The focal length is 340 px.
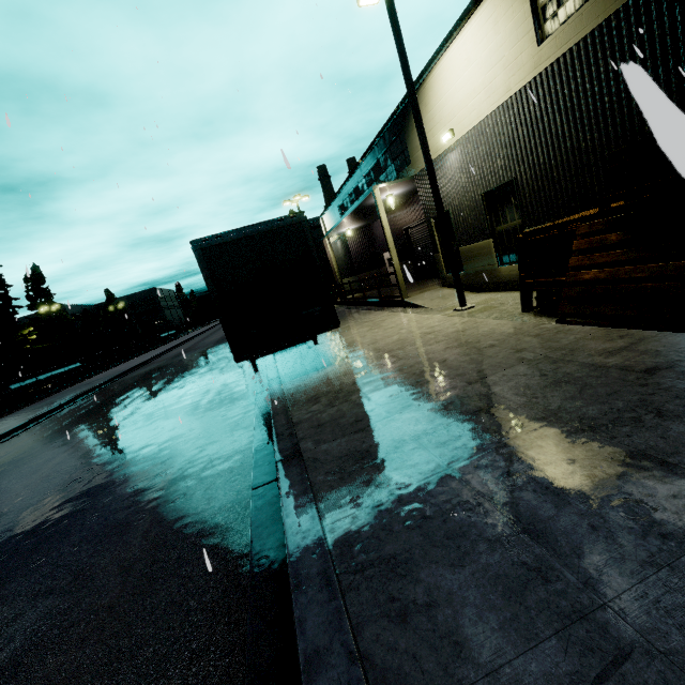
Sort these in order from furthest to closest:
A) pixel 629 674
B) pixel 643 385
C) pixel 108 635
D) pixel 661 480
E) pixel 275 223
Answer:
pixel 275 223
pixel 643 385
pixel 108 635
pixel 661 480
pixel 629 674

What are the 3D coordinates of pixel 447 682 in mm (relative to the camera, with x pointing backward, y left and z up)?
(-1641, -505, -1628)

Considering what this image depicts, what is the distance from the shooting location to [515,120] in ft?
30.5

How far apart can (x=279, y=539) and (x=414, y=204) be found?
772 inches

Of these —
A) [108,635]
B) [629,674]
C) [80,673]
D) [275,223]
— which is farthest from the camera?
[275,223]

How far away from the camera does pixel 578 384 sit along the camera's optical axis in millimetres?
3932

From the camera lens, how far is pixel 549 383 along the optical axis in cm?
416

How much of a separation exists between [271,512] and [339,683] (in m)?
2.11

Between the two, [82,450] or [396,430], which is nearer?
[396,430]

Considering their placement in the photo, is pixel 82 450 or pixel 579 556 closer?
pixel 579 556

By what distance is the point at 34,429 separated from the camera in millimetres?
14633

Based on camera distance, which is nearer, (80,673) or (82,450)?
(80,673)

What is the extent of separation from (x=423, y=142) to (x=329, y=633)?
11446mm

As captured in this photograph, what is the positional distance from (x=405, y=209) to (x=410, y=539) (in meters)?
20.9

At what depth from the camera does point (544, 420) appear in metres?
3.47

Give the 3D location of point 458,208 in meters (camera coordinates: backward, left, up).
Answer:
(-12.81, -4.34, 5.02)

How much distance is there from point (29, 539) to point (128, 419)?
635 centimetres

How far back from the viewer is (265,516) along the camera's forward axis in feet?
12.0

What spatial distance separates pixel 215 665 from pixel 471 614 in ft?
5.87

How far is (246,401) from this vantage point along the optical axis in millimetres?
8586

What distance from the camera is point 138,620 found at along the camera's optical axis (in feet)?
9.61

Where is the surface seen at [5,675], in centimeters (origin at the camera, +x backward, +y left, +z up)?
(-279, 275, -272)

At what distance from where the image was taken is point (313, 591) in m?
2.33
